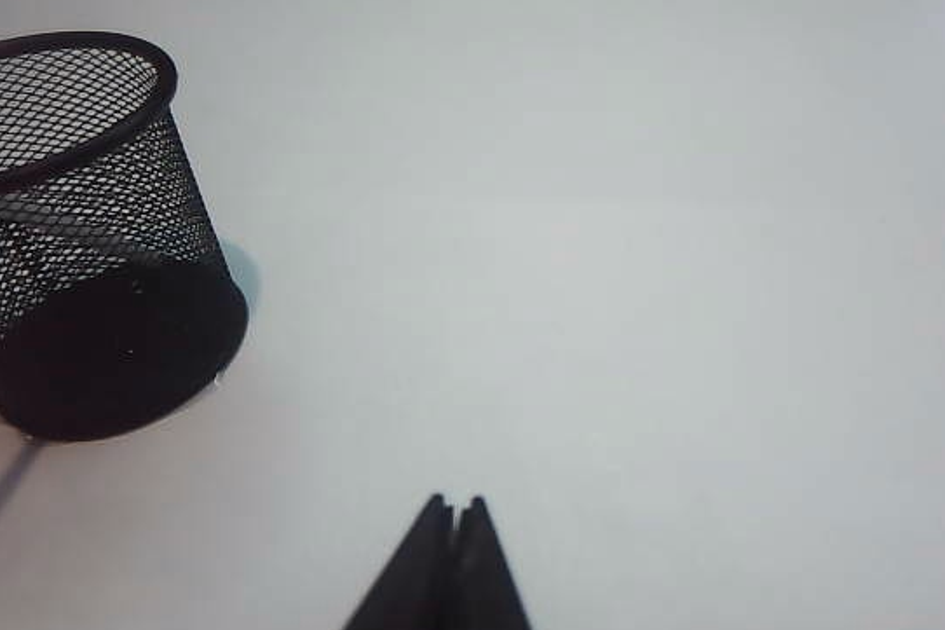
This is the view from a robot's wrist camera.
**In this image, how far are the gripper's fingertips from the holder at [79, 243]? Give it in inches.**
7.3 inches

